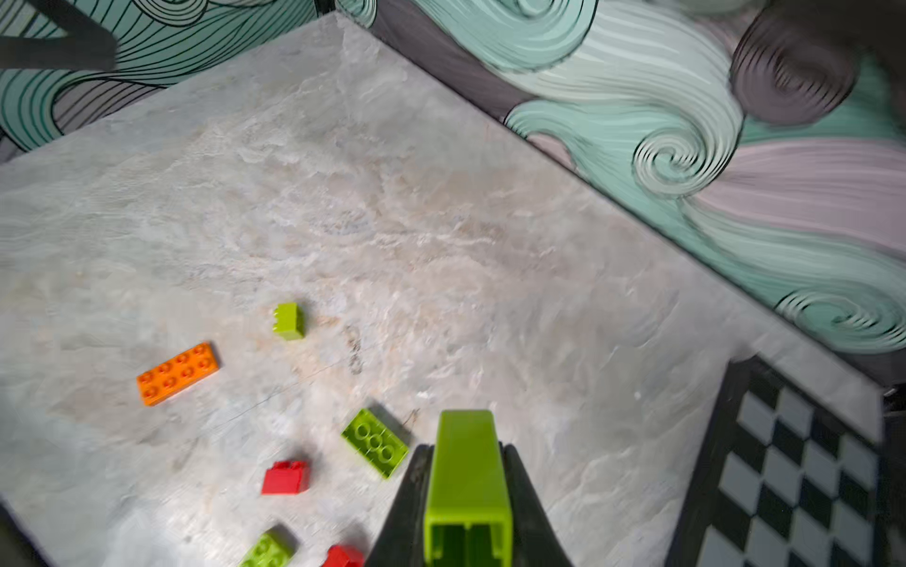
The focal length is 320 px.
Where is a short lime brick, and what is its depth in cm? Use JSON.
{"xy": [288, 313], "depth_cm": 35.6}
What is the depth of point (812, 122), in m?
0.379
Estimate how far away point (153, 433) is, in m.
0.312
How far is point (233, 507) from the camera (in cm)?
30.0
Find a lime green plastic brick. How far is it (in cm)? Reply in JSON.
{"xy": [467, 509], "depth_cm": 6.3}
